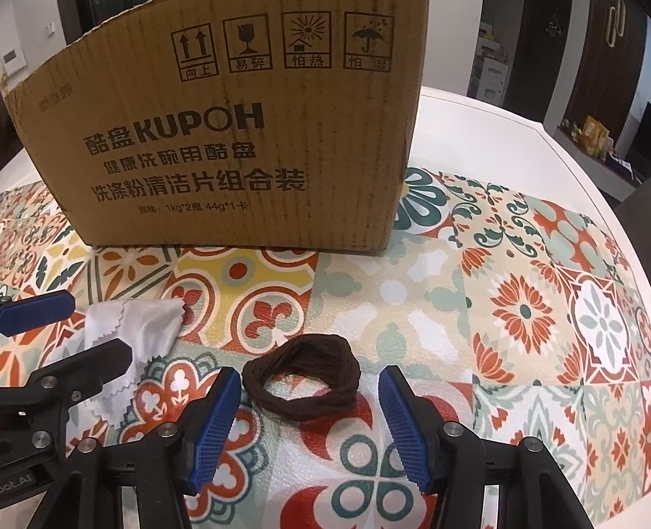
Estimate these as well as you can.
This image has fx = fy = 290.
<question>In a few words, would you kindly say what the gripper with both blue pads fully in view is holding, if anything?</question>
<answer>Nothing; its jaws are open</answer>
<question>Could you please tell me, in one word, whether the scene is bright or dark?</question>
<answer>Bright</answer>
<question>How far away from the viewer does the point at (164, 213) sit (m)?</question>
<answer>0.154</answer>
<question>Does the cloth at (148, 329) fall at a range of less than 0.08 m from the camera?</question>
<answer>No.</answer>
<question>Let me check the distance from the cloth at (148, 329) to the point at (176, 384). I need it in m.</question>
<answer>0.032</answer>
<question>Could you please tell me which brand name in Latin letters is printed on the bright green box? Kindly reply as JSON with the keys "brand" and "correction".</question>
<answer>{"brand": "KUPOH", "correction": "The box is brown cardboard, not bright green."}</answer>
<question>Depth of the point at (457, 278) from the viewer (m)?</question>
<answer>0.170</answer>
